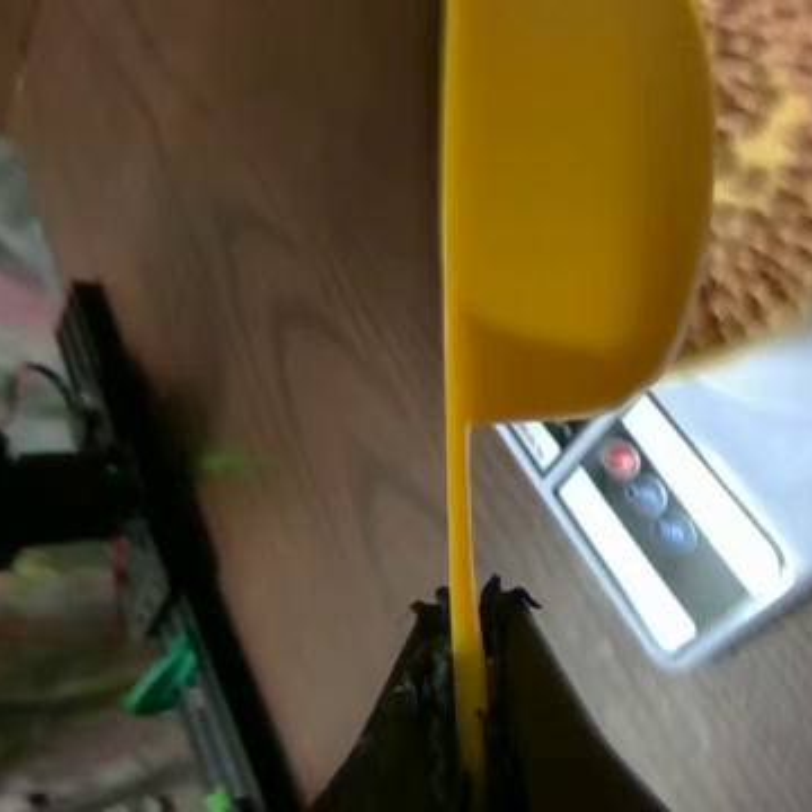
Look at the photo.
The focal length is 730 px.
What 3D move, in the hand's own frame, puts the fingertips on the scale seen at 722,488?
Move 78 mm right, 39 mm down and 111 mm forward.
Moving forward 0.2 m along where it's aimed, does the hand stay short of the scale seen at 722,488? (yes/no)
no
